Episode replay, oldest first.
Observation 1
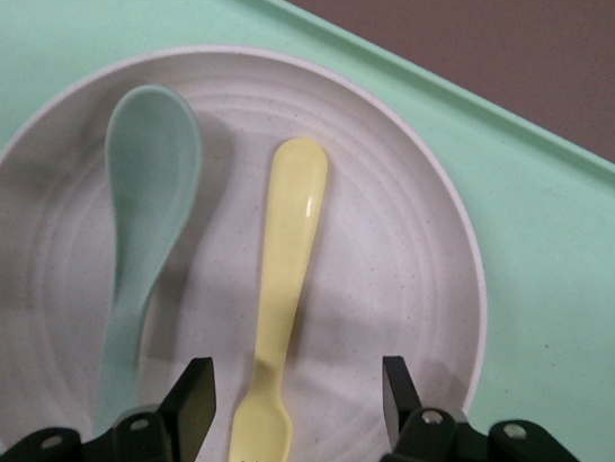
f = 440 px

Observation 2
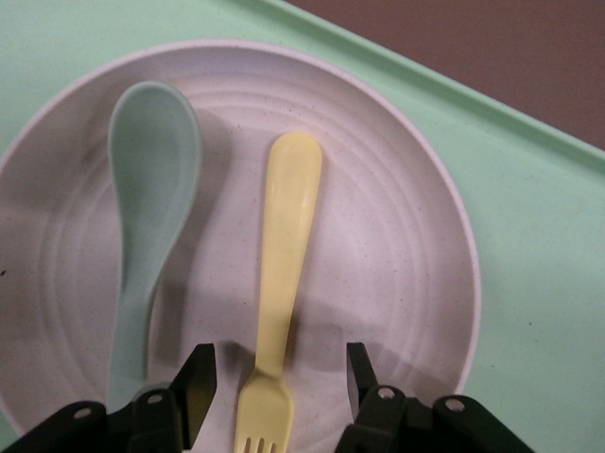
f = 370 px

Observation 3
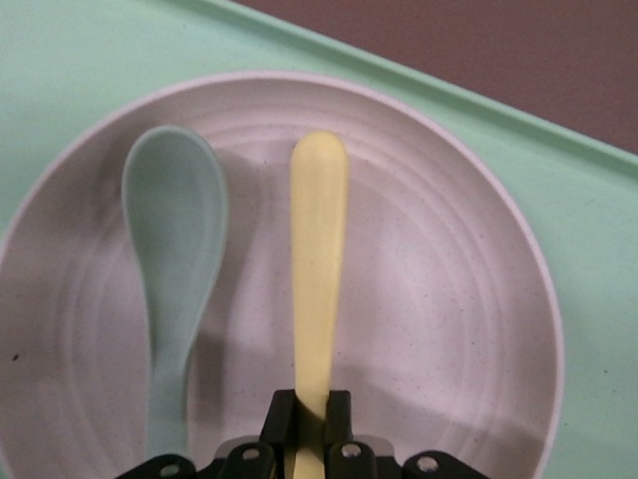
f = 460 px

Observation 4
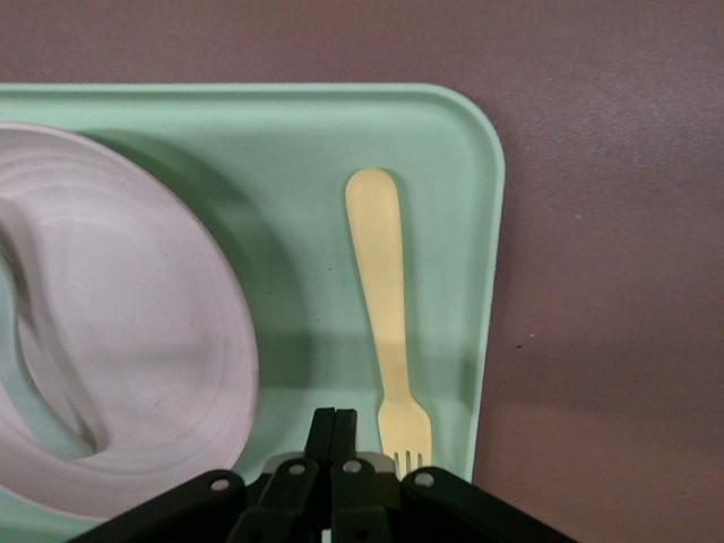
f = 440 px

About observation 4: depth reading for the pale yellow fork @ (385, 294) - 19.3 cm
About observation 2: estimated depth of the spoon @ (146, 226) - 14.9 cm
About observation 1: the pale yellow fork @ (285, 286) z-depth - 17.8 cm
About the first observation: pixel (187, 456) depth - 13.0 cm
